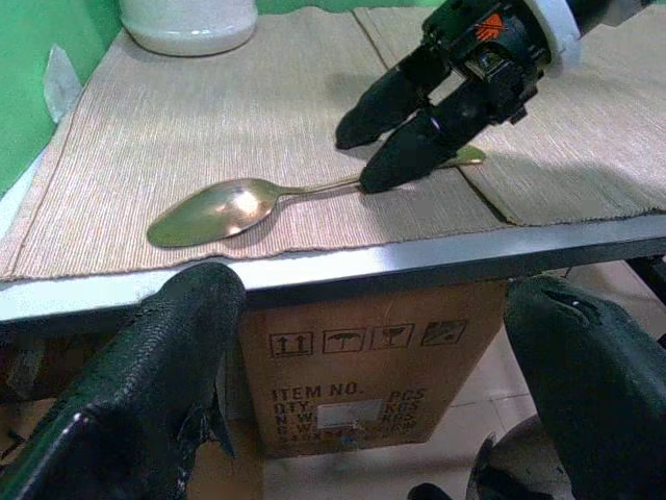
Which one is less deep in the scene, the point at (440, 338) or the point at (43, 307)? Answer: Going with the point at (43, 307).
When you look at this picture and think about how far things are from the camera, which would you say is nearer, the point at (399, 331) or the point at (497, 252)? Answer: The closer one is the point at (497, 252).
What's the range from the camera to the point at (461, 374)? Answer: Looks like 0.584m.
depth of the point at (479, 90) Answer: Somewhere near 0.195m.
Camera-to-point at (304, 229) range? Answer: I'd say 0.215m.
